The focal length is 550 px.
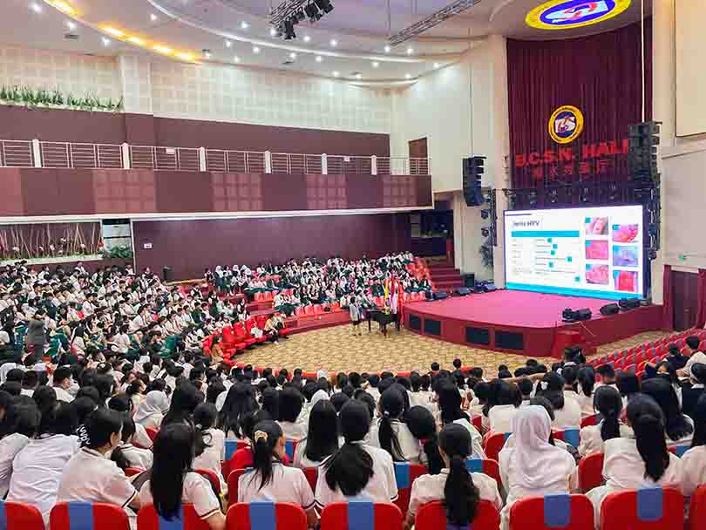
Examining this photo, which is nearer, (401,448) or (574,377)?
(401,448)

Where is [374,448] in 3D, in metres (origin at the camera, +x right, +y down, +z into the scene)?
(0.11, 0.94, 2.82)

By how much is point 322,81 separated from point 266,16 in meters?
5.79

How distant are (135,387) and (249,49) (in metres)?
14.8

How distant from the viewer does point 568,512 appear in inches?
99.8

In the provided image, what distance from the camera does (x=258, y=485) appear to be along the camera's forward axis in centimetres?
269

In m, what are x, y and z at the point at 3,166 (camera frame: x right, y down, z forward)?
(-9.10, -2.58, 14.41)

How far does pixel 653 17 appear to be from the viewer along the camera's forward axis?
12922mm

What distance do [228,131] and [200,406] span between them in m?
16.9

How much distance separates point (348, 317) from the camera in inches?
617

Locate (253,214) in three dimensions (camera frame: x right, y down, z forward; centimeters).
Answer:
(-317, -162, 1755)

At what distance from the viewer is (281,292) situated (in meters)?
16.1

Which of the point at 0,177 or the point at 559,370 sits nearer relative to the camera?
the point at 559,370

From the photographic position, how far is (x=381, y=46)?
736 inches

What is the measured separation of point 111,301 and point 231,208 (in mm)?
5836

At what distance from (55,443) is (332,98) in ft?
66.3

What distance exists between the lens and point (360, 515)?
2.54 metres

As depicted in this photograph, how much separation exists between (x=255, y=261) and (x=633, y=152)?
12.4 m

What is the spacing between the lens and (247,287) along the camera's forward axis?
648 inches

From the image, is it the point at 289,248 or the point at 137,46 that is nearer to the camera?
the point at 137,46

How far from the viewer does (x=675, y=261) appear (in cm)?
1267

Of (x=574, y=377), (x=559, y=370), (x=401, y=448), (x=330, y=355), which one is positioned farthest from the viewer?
(x=330, y=355)

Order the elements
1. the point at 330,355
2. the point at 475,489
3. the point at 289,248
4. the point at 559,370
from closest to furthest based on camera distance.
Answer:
the point at 475,489
the point at 559,370
the point at 330,355
the point at 289,248
